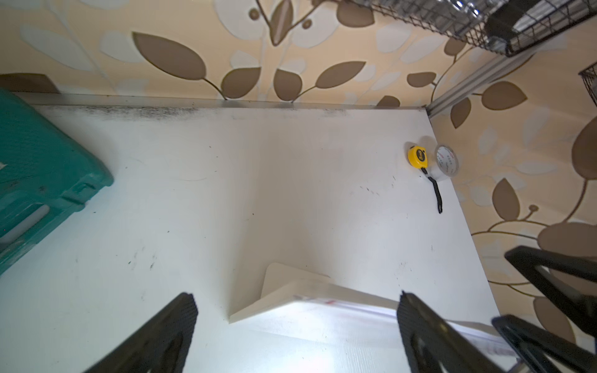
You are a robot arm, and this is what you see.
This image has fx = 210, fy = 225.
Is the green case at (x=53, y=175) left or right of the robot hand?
Left.
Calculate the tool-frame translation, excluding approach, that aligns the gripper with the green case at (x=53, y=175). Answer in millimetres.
Left 328 millimeters / down 25 millimeters.
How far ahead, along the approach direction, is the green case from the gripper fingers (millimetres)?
192 millimeters.
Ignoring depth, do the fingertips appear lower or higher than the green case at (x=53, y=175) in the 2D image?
Lower.
